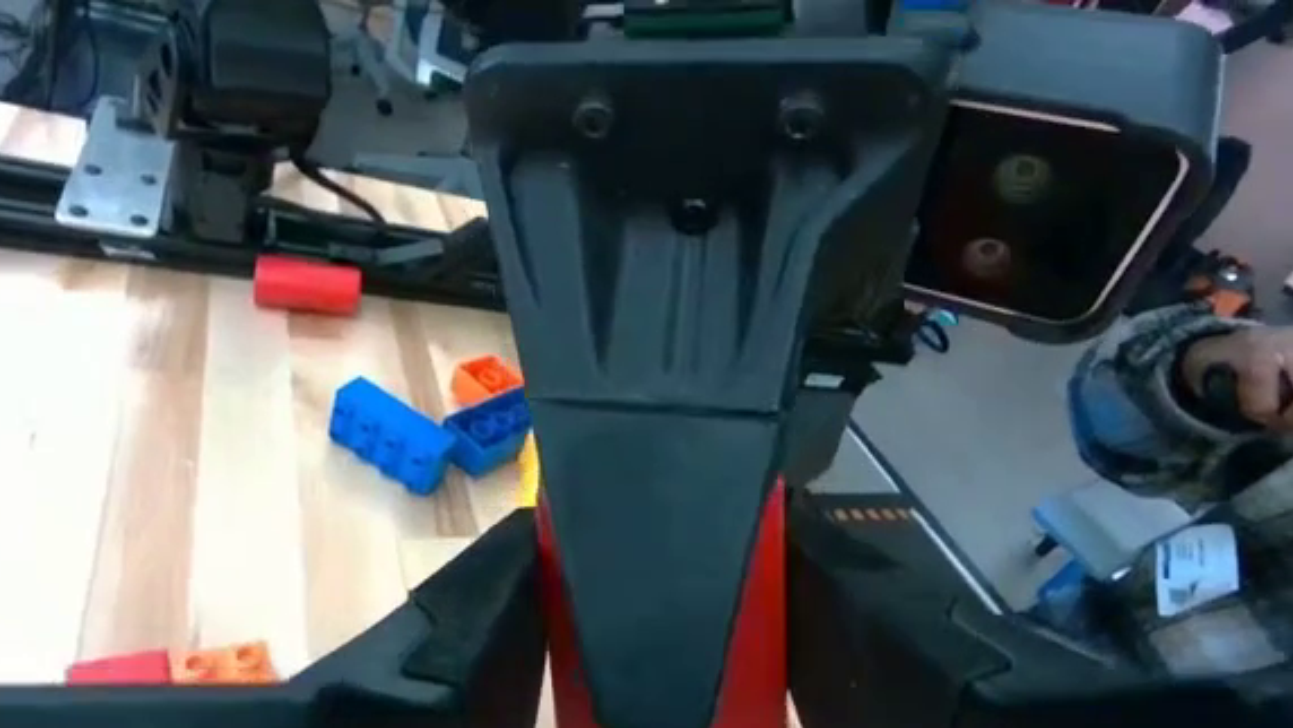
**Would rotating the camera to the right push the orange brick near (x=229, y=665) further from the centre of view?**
yes

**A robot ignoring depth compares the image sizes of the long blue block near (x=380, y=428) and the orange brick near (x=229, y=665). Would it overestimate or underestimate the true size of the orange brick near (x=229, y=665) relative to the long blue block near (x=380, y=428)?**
overestimate

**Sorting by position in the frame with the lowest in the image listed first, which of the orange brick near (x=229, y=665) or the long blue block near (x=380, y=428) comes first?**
the orange brick

